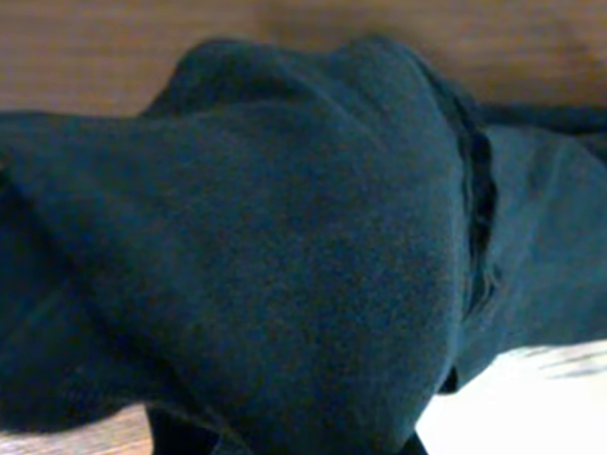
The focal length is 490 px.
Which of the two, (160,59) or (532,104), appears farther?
(532,104)

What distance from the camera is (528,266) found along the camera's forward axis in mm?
199

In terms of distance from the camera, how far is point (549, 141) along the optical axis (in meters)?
0.20

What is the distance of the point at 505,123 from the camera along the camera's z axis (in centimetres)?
21.2

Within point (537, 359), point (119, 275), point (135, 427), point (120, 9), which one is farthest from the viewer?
point (537, 359)

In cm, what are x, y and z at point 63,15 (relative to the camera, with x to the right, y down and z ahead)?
(-8.5, -7.5, 18.0)

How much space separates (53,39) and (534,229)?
19.7cm

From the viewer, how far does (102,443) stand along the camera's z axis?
20.8 centimetres

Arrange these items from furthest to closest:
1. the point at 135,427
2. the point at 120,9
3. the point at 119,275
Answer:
the point at 135,427
the point at 120,9
the point at 119,275

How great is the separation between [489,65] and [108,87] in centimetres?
16.1

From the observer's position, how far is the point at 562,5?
0.718 feet

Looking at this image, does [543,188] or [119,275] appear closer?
[119,275]

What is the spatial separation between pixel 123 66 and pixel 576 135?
0.643 ft

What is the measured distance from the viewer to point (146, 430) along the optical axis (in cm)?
21.0

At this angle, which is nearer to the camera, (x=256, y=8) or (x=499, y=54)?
(x=256, y=8)

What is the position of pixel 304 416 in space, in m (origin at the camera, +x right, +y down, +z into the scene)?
(0.000, 0.031, 0.080)

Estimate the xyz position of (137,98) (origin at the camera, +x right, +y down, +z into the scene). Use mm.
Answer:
(-62, -49, 189)

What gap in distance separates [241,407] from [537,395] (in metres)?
0.23

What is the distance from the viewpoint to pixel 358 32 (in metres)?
0.20

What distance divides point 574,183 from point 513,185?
0.03 m

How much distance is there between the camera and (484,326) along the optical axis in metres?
0.21

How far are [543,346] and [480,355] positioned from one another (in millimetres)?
40

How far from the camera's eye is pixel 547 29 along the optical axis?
0.719ft
